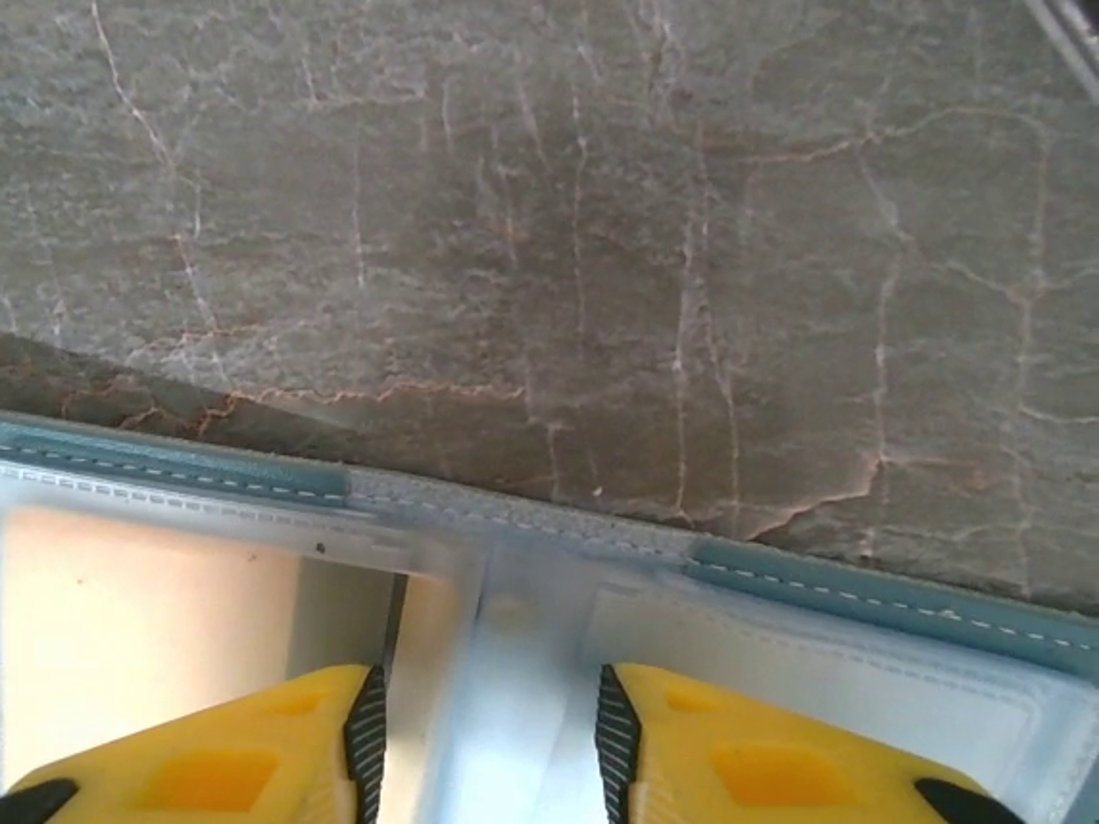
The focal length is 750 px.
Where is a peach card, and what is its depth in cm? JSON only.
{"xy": [139, 613], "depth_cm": 9.6}
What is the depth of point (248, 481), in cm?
9.1
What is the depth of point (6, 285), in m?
0.093
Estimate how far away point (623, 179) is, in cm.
8.0
